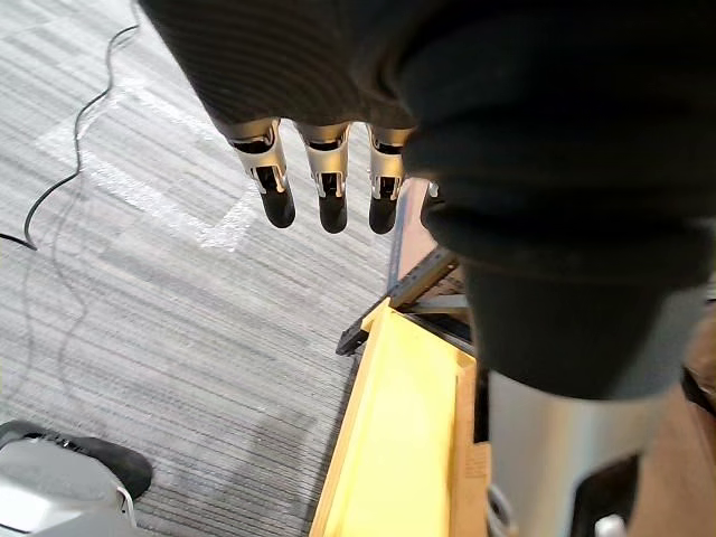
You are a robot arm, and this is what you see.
[request] whether pixel (x=391, y=56) is farther from the viewer than pixel (x=320, y=176)
(yes/no)
[reply] No.
[request] In the actual world, pixel (x=331, y=256) is how far from pixel (x=246, y=503) (centimetres)?
[reply] 53.9
[request] What is the Euclidean distance between pixel (x=278, y=204) and pixel (x=310, y=292) (centimetres)?
[reply] 63.5
[request] which is nearer, pixel (x=246, y=503) or pixel (x=278, y=204)
[reply] pixel (x=278, y=204)
[request] Pixel (x=488, y=351) vs pixel (x=310, y=292): is the first one nearer the camera? (yes/no)
[reply] Yes.
[request] dist pixel (x=391, y=56) to pixel (x=320, y=176) (centimetres)?
[reply] 10.7
